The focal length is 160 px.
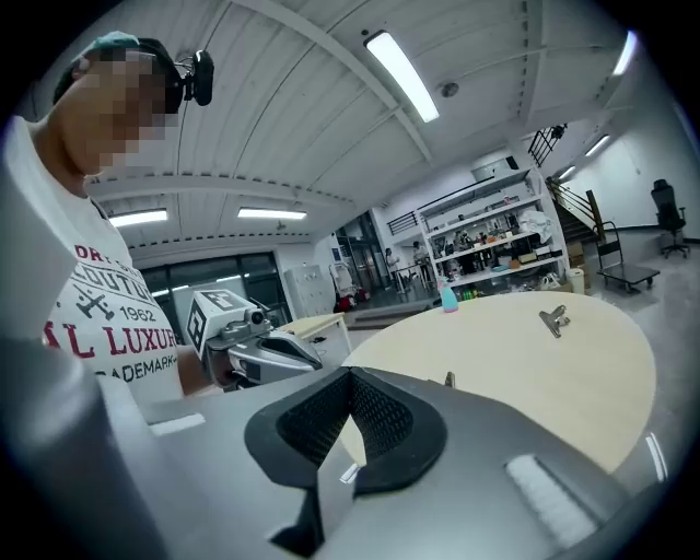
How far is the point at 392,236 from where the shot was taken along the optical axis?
5463 millimetres

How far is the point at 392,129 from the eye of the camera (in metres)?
1.693

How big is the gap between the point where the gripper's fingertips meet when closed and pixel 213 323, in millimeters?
154

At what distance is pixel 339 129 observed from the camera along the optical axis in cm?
155.6

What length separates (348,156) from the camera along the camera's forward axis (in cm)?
208.2

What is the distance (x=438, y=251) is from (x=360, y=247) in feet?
9.704

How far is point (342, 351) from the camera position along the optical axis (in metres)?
2.660

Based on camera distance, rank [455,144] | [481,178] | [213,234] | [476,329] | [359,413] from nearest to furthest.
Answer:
[359,413] → [476,329] → [455,144] → [213,234] → [481,178]

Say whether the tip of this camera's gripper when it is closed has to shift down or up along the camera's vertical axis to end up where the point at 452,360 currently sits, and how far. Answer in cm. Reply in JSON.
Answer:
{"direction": "down", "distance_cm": 17.9}

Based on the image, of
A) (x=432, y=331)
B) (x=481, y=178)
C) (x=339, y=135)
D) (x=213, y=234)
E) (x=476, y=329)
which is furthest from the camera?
(x=481, y=178)

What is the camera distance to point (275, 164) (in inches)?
70.92

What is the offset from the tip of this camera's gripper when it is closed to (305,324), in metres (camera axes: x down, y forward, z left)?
(0.444, 1.657, 0.492)

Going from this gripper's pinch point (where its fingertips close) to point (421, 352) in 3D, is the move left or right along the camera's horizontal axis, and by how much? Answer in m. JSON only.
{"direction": "right", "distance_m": 0.250}

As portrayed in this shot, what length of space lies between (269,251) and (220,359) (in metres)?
4.340

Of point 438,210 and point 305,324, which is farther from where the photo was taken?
point 438,210

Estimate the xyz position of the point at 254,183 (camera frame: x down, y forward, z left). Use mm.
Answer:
(-1342, 1918, 1340)

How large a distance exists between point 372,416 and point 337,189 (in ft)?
10.887

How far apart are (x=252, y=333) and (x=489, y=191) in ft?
10.707

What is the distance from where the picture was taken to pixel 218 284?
3.120m

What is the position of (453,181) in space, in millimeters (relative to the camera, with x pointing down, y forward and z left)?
(-3432, 4707, -3567)

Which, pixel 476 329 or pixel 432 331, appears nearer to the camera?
pixel 476 329

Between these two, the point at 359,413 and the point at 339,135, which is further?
the point at 339,135

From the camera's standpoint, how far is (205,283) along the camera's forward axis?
9.642ft

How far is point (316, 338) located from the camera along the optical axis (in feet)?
11.865

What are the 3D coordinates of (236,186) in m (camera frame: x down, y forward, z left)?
(-1.218, 1.741, 1.488)

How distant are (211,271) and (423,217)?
4510 millimetres

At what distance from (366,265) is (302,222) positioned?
2513mm
